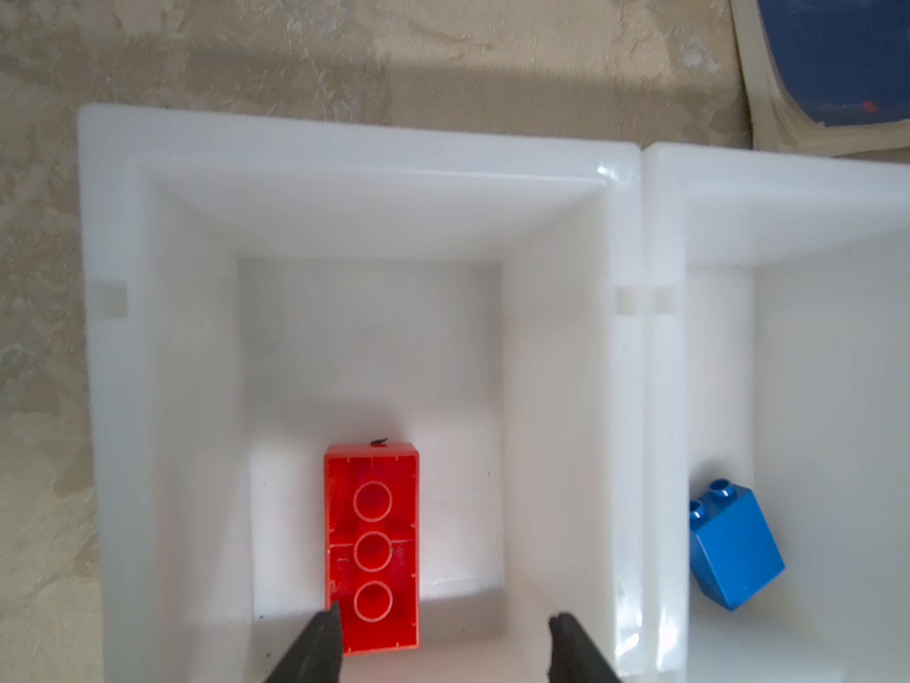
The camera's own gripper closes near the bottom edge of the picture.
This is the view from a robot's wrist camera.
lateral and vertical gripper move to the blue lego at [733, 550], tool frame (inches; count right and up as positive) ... [5, -2]
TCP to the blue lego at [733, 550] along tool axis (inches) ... 3
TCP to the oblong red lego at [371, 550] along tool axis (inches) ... 2
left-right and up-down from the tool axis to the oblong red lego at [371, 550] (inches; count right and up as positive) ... [-1, -1]
